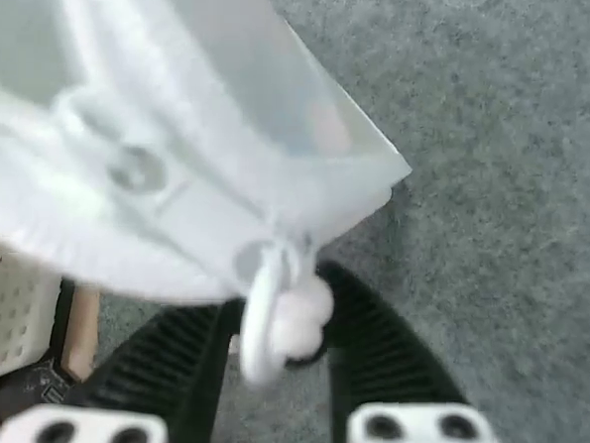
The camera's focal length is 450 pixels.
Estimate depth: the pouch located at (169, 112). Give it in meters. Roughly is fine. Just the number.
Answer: 0.08
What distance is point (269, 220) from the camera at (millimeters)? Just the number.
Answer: 97
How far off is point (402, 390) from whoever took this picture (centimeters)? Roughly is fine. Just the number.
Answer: 9
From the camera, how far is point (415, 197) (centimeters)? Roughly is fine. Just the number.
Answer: 23
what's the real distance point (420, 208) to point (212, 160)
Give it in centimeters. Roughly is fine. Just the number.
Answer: 17
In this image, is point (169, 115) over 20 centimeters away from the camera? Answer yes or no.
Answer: No.
